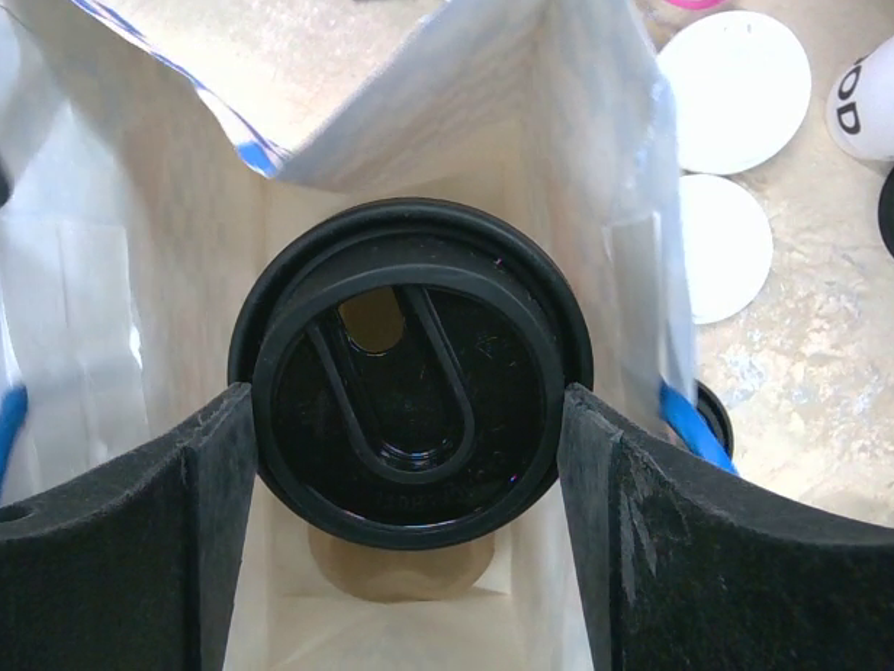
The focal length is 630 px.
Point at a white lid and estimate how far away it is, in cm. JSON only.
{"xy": [735, 64], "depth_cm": 35.0}
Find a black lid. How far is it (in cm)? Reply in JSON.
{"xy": [414, 344], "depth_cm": 14.2}
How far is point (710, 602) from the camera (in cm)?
7.2
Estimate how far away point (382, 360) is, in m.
0.143
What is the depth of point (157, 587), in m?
0.088
